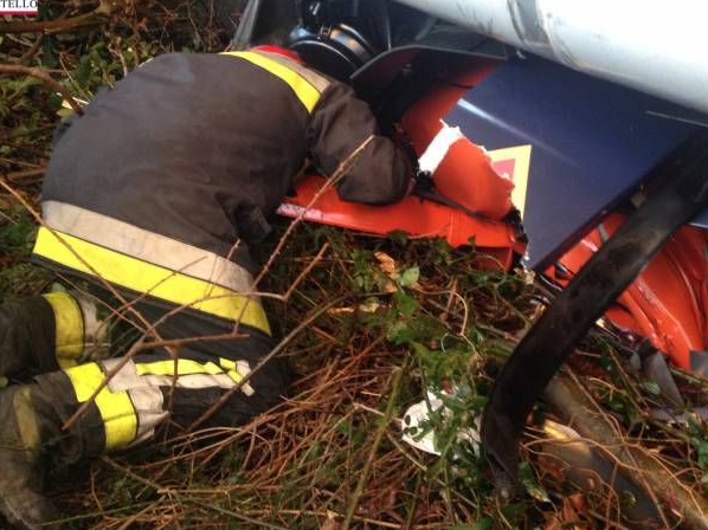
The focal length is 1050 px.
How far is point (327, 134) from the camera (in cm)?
235.4
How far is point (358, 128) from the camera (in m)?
2.35
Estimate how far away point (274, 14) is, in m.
2.83
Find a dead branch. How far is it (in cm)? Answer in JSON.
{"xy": [656, 476], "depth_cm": 195.5}
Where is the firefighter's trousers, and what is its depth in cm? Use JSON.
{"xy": [135, 379], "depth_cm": 213.8}
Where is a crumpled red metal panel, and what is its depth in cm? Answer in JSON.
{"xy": [406, 221], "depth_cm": 248.0}
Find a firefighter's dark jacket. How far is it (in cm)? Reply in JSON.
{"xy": [201, 166], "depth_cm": 220.8}
